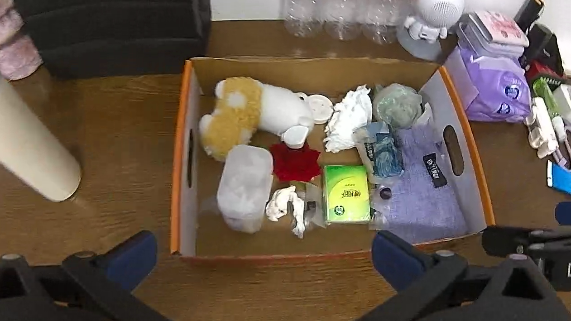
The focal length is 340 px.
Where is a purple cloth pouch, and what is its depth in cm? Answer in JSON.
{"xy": [421, 192], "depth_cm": 34.9}
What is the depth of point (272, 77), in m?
0.411
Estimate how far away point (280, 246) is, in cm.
35.2
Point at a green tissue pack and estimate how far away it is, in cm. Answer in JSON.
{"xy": [346, 194], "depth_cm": 35.8}
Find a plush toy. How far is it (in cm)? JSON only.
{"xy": [249, 115], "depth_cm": 37.3}
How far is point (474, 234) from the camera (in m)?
0.320
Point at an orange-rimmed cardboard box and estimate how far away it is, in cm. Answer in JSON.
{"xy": [181, 155], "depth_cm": 32.4}
